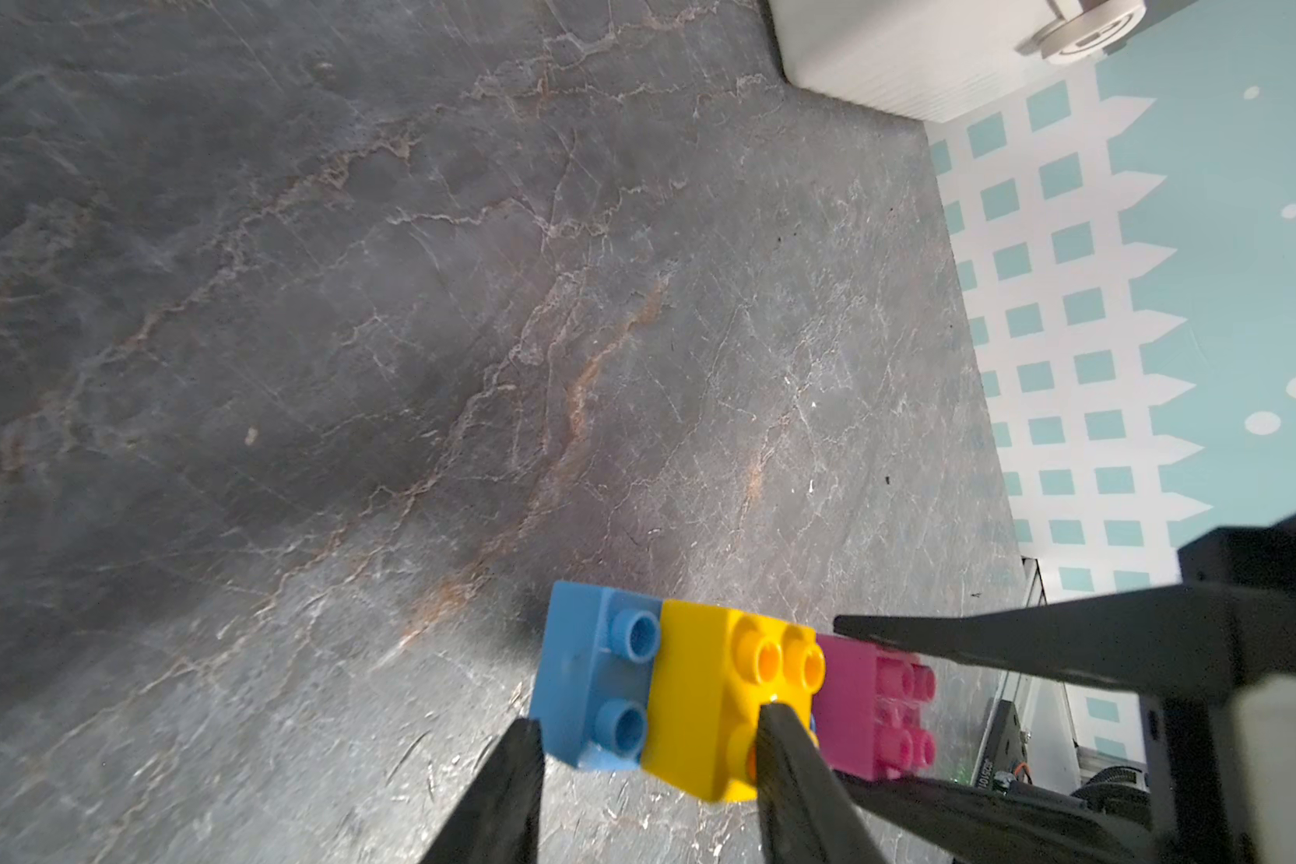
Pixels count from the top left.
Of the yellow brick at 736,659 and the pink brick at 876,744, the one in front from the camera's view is the yellow brick.
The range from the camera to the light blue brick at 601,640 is 10 cm.
